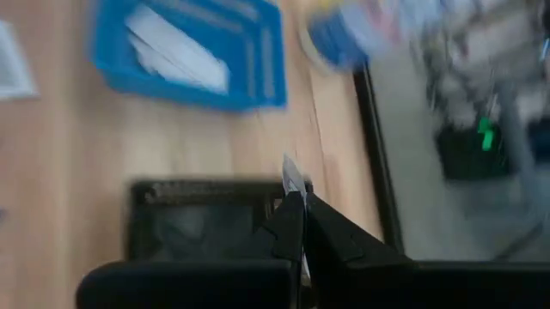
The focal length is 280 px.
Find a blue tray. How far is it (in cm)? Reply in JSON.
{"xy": [234, 26], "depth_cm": 29.0}
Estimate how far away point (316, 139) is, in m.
0.364
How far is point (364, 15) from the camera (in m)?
0.302
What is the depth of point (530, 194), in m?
2.165
